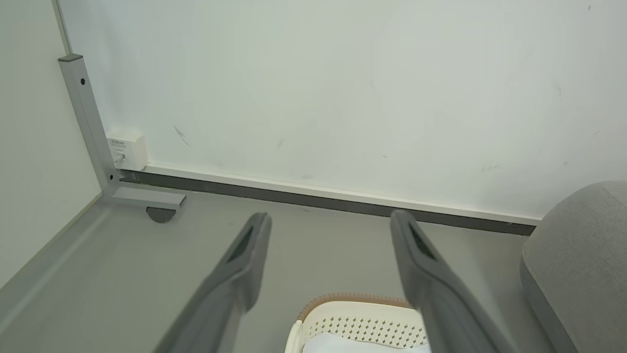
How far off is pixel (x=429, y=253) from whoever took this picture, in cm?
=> 8 cm
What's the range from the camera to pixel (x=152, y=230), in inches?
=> 29 in
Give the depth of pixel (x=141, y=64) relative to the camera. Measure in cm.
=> 72 cm
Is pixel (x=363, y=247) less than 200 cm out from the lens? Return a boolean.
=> True
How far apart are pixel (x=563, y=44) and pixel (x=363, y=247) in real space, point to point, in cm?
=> 64 cm
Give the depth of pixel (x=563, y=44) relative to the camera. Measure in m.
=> 0.62 m
